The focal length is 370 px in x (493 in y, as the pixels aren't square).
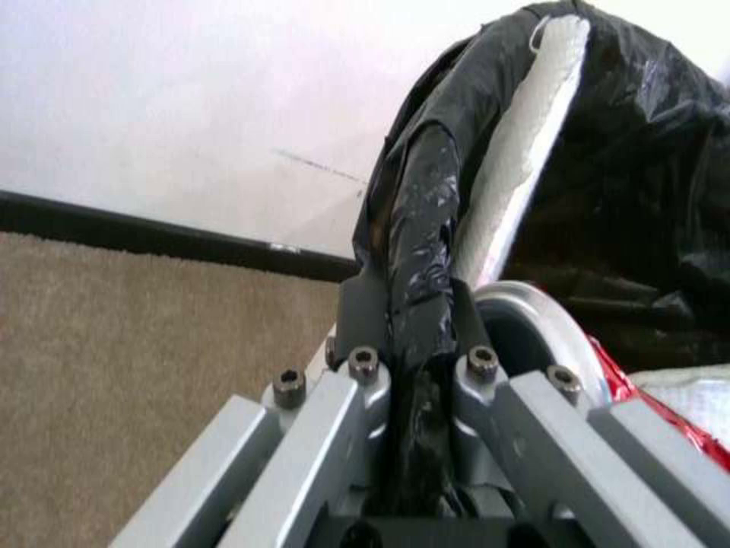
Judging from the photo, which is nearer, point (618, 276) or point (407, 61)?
point (618, 276)

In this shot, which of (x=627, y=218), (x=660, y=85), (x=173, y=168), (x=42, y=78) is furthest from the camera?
(x=173, y=168)

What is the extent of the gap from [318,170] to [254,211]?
4.49 inches

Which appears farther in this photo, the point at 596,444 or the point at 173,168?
the point at 173,168

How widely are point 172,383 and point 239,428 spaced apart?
492 mm

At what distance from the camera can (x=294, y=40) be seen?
1.357ft

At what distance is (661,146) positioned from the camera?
0.569 feet

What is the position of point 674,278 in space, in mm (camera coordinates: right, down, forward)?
(170, 2, 200)

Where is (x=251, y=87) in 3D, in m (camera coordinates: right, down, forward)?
(-0.133, -0.164, 0.438)

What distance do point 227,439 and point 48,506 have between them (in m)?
0.459

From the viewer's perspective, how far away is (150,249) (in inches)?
21.70

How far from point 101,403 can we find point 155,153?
0.784ft

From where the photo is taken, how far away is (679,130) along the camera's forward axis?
169mm

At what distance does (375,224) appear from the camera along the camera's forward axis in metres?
0.131

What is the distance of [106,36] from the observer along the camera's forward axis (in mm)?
363

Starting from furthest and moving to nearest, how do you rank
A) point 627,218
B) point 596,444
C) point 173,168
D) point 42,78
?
point 173,168, point 42,78, point 627,218, point 596,444

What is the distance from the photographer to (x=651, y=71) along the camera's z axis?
15.3 centimetres

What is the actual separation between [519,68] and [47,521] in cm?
51.5

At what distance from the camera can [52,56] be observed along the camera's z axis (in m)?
0.363

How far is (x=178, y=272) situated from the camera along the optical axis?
571 millimetres

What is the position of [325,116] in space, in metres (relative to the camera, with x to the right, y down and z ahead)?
(-0.050, -0.155, 0.493)

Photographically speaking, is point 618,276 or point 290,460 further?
point 618,276

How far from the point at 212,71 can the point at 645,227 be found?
16.32 inches
